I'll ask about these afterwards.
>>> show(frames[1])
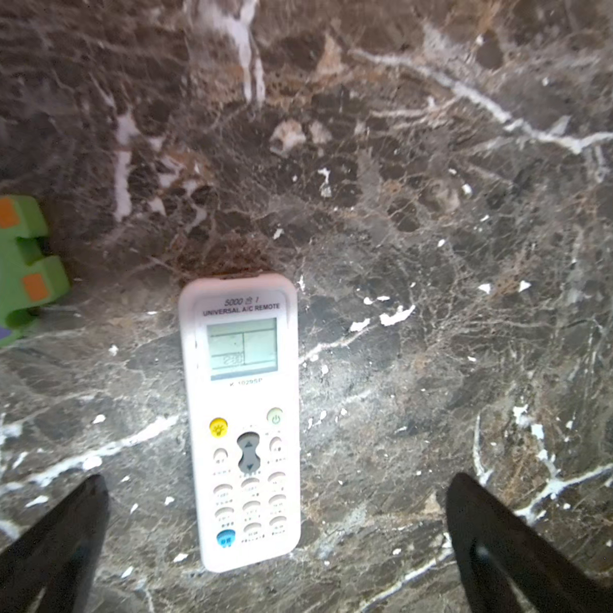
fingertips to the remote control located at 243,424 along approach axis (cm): 5.3
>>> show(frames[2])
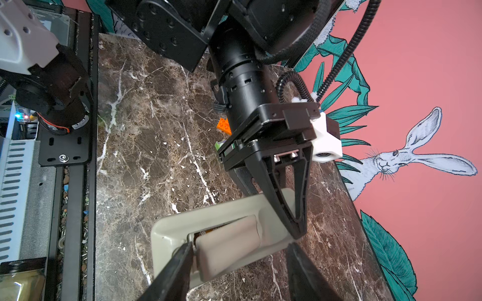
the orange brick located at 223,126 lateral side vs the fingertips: left
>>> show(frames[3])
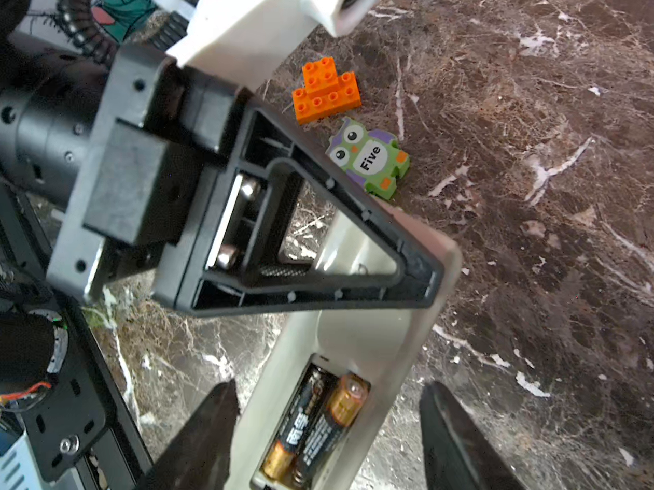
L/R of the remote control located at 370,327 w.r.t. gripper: right
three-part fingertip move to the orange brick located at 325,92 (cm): 0.3 to the right / 2.5 up / 27.9 forward
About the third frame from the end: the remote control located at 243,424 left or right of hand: left
